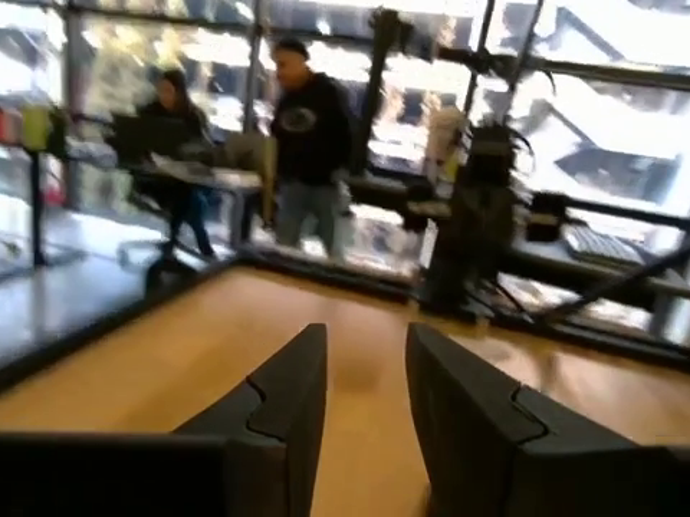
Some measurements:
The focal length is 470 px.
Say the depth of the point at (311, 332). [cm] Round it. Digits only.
10

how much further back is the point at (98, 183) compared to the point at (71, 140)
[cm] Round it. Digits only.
103

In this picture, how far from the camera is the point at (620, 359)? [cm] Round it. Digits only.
71

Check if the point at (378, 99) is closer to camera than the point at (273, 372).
No.

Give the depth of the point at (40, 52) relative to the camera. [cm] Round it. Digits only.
345

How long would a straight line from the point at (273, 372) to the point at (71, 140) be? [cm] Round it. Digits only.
291

